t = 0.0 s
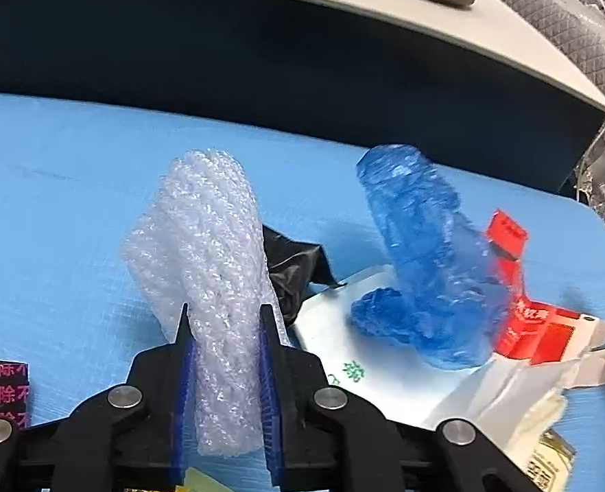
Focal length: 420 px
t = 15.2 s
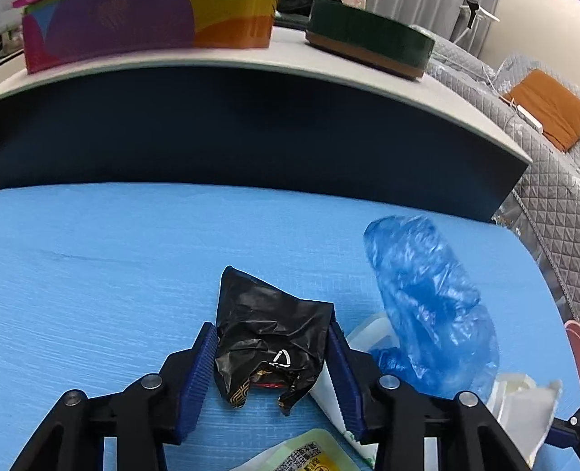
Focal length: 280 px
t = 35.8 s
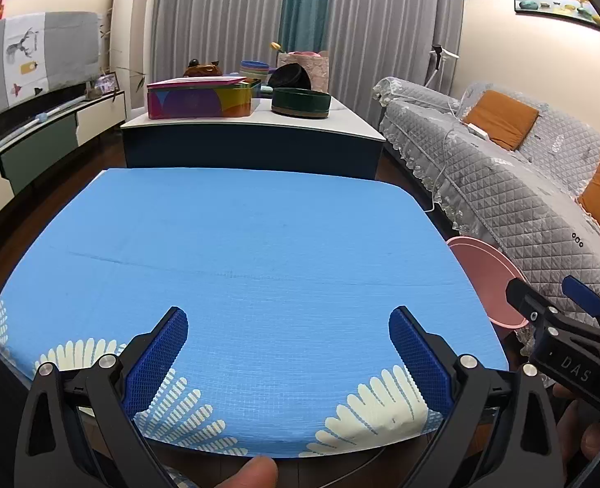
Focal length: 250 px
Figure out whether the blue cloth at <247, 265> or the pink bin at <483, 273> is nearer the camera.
Between the pink bin at <483, 273> and the blue cloth at <247, 265>, the one that comes first in depth is the blue cloth.
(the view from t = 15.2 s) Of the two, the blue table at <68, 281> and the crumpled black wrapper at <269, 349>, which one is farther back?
As for the blue table at <68, 281> and the crumpled black wrapper at <269, 349>, the farther away is the blue table.
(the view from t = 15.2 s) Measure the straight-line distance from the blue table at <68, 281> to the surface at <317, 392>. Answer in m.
The blue table at <68, 281> and the surface at <317, 392> sit about 0.161 m from each other.
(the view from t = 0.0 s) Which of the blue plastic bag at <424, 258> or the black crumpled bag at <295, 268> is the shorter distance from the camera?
Between the blue plastic bag at <424, 258> and the black crumpled bag at <295, 268>, the one more in the foreground is the blue plastic bag.
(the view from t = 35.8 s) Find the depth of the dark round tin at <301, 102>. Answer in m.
The distance from the camera to the dark round tin at <301, 102> is 0.504 m.
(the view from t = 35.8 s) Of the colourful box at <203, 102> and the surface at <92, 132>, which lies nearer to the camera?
Between the colourful box at <203, 102> and the surface at <92, 132>, the lens is nearest to the colourful box at <203, 102>.
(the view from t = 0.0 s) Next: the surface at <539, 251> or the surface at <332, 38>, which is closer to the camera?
Out of the surface at <539, 251> and the surface at <332, 38>, closest to the camera is the surface at <332, 38>.
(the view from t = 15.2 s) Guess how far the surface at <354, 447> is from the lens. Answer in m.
Seen from the camera, the surface at <354, 447> lies at a depth of 0.105 m.
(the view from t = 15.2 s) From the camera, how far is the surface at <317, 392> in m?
Looking through the camera, the surface at <317, 392> is about 0.118 m away.
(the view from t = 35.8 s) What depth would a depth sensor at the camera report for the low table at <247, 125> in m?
In camera coordinates, the low table at <247, 125> has a depth of 0.455 m.
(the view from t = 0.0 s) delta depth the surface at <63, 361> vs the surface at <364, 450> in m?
The extra depth of the surface at <63, 361> over the surface at <364, 450> is 0.087 m.
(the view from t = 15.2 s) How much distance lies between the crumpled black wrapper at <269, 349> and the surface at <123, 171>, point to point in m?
The actual distance between the crumpled black wrapper at <269, 349> and the surface at <123, 171> is close to 0.189 m.
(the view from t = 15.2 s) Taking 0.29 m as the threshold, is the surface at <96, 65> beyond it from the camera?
No.
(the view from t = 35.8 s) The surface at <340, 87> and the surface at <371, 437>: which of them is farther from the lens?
Of the surface at <340, 87> and the surface at <371, 437>, the one farther from the camera is the surface at <340, 87>.
